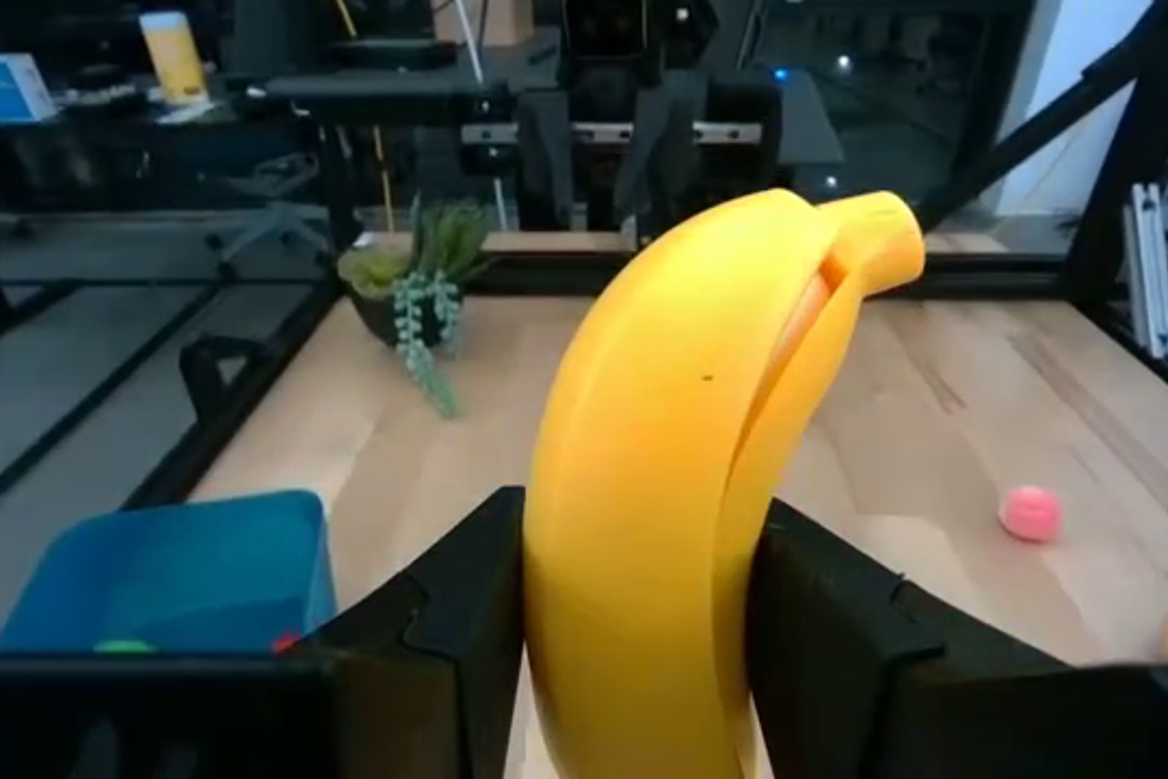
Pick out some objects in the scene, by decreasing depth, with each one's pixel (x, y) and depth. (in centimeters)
- yellow cylindrical container: [180, 74], 184.0 cm
- potted succulent plant: [412, 299], 56.2 cm
- pink ball: [1032, 513], 39.9 cm

